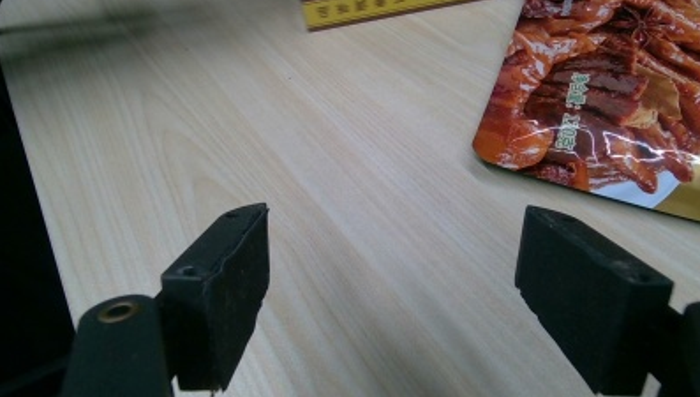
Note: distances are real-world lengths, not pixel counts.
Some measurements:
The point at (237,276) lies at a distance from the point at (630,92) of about 18 cm.
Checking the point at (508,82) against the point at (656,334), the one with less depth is the point at (656,334).
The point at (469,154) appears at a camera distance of 17 cm.
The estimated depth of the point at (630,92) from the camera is 17 cm.
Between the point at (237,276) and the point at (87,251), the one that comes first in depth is the point at (237,276).
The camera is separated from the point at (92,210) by 18 cm.
